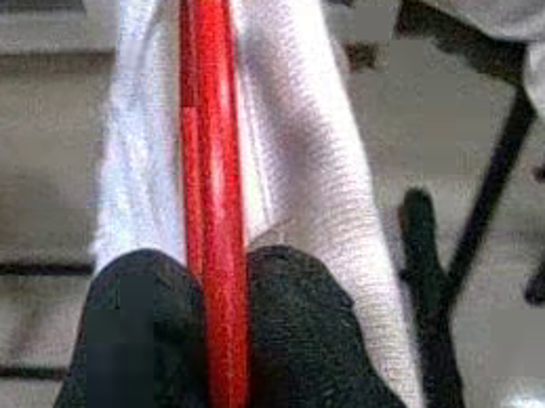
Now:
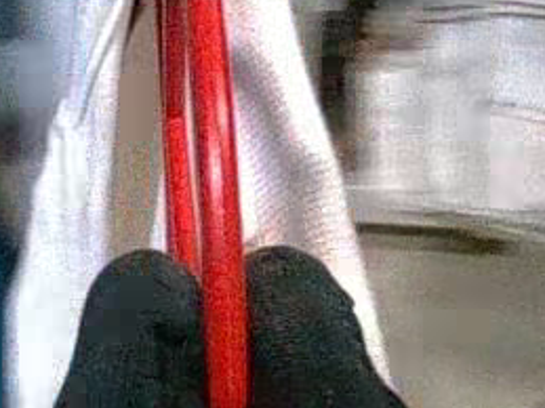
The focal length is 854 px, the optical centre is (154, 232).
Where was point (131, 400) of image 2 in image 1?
on the gripper
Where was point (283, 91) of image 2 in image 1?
moved
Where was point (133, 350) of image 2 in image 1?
on the gripper
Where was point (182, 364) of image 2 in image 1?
on the gripper
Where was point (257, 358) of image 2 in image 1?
on the gripper
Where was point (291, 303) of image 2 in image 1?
on the gripper
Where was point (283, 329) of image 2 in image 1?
on the gripper
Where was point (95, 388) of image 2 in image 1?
on the gripper
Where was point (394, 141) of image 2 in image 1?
out of view
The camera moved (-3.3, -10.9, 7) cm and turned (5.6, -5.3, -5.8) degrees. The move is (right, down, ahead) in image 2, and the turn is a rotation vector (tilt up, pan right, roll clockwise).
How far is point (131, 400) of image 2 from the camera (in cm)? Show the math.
Same point in image 1: it moves with the camera, so can't triangulate
Depth by eye: about 6.5 cm
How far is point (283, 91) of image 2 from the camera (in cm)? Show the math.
Same point in image 1: it moved, so can't triangulate
Depth by eye: about 11.1 cm
